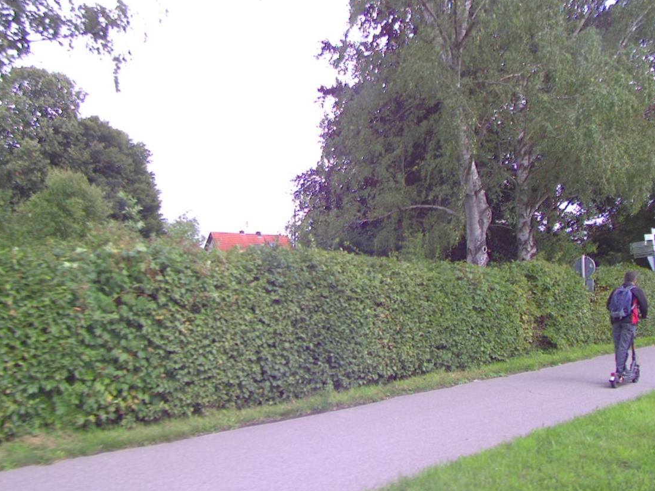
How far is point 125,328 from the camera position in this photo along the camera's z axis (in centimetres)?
715

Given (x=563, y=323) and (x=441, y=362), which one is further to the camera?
(x=563, y=323)

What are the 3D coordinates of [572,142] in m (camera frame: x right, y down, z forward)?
(5.44, -2.20, 13.89)

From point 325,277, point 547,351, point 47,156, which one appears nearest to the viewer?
point 325,277

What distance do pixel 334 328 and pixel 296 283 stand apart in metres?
0.98

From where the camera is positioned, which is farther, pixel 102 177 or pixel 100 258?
pixel 102 177

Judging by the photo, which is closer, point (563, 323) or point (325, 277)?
point (325, 277)

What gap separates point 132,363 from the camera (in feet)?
23.4

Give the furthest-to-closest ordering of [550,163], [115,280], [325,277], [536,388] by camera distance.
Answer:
[550,163] → [536,388] → [325,277] → [115,280]

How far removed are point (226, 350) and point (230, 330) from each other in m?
0.28

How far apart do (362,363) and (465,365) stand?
11.3 ft

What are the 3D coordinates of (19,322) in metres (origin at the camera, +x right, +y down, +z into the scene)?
(-3.53, 0.85, 6.44)

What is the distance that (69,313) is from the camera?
6651mm

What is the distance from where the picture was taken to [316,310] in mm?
9260

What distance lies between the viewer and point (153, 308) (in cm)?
762

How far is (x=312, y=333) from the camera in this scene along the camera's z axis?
9.25 m

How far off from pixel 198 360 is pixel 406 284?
15.5ft

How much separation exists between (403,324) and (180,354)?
15.4ft

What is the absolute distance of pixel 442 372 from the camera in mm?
11701

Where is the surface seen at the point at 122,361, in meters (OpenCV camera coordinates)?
(-2.54, 1.38, 7.04)

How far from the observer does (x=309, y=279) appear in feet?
30.7

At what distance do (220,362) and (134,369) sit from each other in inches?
47.6

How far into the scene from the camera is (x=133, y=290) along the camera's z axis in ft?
26.8
